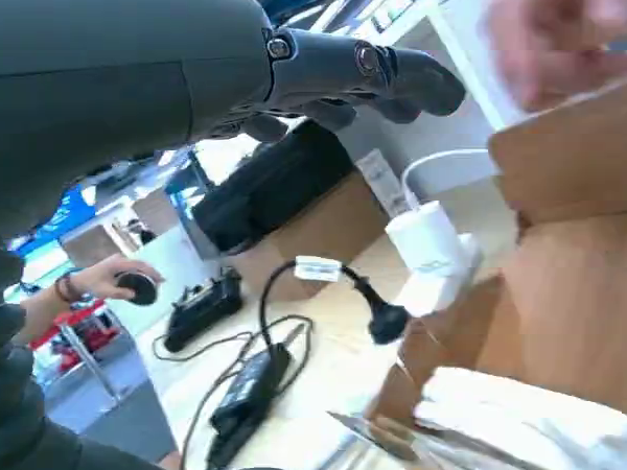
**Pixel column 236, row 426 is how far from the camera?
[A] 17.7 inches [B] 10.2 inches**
[A] 17.7 inches

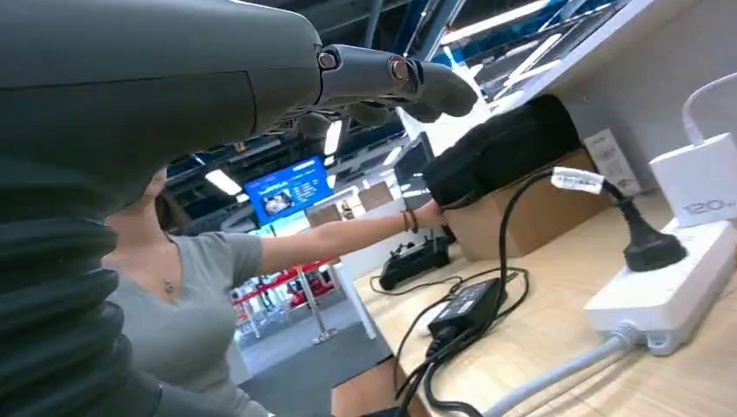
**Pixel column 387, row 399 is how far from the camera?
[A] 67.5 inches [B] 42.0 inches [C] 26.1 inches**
[C] 26.1 inches

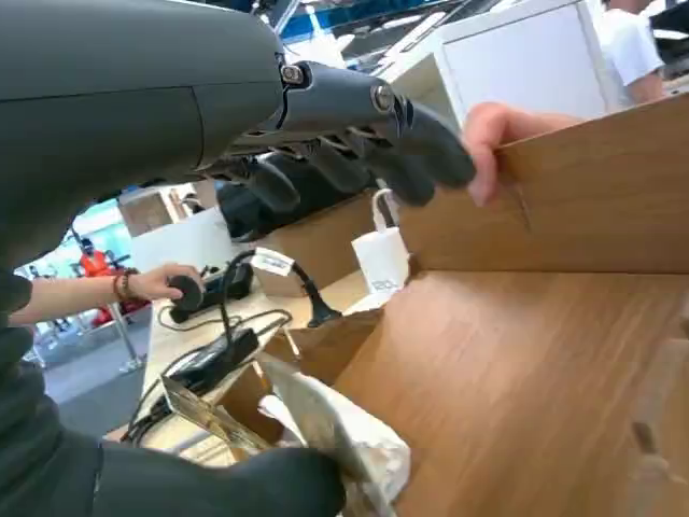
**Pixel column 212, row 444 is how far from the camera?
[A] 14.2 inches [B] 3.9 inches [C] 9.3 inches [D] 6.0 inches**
[A] 14.2 inches

